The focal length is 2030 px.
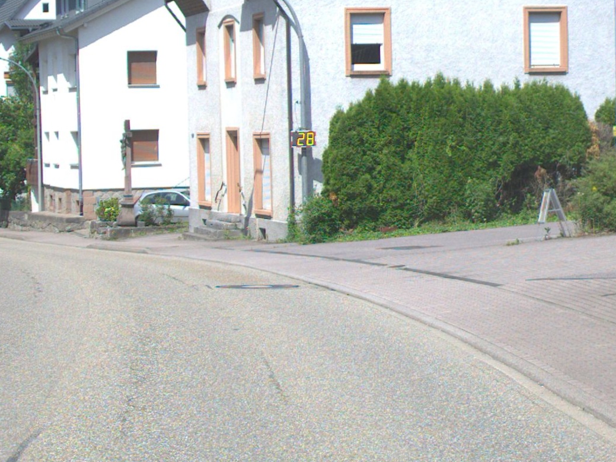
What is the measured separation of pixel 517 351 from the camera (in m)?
17.7

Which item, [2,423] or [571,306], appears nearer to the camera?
[2,423]

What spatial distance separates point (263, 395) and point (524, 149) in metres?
35.0

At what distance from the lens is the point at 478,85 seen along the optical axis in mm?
49292

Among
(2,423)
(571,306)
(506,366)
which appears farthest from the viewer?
(571,306)

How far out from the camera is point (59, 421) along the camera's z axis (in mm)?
12928

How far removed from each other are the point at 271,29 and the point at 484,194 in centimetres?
967

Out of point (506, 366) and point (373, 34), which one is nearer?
point (506, 366)

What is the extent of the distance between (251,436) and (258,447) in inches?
22.3

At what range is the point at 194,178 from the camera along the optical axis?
77527 mm

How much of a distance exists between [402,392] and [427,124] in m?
34.2

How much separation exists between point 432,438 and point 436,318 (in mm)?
10265

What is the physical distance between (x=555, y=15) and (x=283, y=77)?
7.51 meters

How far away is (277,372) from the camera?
16328mm

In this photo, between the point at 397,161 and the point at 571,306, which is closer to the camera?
the point at 571,306

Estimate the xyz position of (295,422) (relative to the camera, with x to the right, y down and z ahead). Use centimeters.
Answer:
(-8, 122, 1300)

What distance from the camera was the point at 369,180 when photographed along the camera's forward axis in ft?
158

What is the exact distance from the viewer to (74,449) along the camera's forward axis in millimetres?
11595

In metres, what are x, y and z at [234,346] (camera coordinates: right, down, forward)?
(-0.68, 1.07, 18.84)

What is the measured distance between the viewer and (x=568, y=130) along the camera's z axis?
49523 mm

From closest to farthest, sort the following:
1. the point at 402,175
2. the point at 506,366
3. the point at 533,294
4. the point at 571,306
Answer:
1. the point at 506,366
2. the point at 571,306
3. the point at 533,294
4. the point at 402,175

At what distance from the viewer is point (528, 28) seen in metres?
54.2

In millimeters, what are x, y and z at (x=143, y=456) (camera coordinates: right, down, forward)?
(-921, 1259, 11419)
